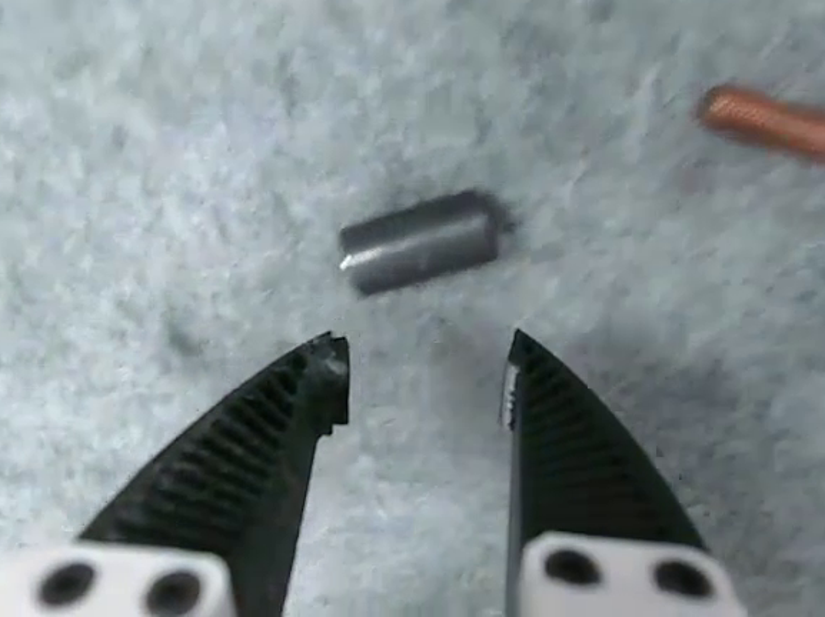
How far is the short black sleeve from me, looking through this camera? Answer: 15.6 centimeters
the short black sleeve, width Answer: 1.9 centimeters
Could you tell me how long the short black sleeve is in the real world? Answer: 4.4 centimeters
How far are the copper bolt seen at column 784, row 124 and the short black sleeve seen at column 419, row 240 from each other? Answer: 8.2 centimeters
